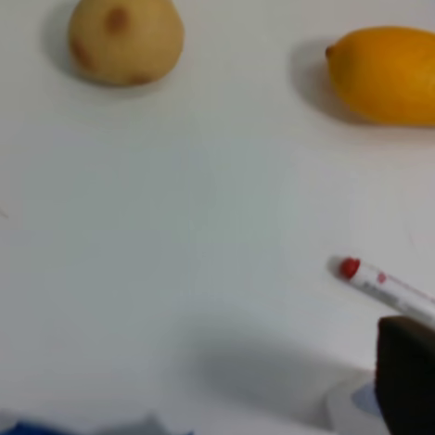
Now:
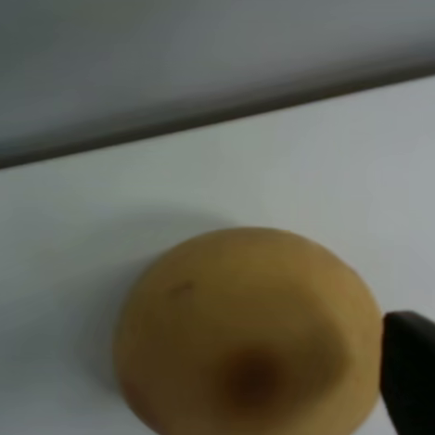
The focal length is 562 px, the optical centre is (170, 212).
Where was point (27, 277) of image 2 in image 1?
[53, 17]
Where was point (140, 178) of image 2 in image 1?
out of view
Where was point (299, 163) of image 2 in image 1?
out of view
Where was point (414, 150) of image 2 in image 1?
out of view
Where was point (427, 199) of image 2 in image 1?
out of view
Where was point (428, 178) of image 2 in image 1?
out of view
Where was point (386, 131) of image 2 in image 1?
out of view
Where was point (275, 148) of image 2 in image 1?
out of view
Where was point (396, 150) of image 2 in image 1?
out of view
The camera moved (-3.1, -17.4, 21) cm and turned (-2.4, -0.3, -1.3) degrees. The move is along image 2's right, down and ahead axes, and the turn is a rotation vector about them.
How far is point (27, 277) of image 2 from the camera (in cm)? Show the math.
Match in image 1: (53, 17)
Lens distortion: small
With the camera's turn undone = (53, 17) rotated by (2.4, 0.3, 1.3) degrees = (59, -12)
Disparity in y = -12 - 277 = -289 px
Pixels from centre = -12 - 212 = -224 px
Depth = (focal length × move down - pixels from centre × move ahead) / disparity = (562 × (-17.4) - (-224) × 21) / (-289) = (-9778.8 - (-4704)) / (-289) = -5074.8 / (-289) = 17.6 cm
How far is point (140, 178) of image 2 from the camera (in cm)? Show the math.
Match in image 1: out of view, so can't triangulate
Depth by eye ≈ 19.1 cm
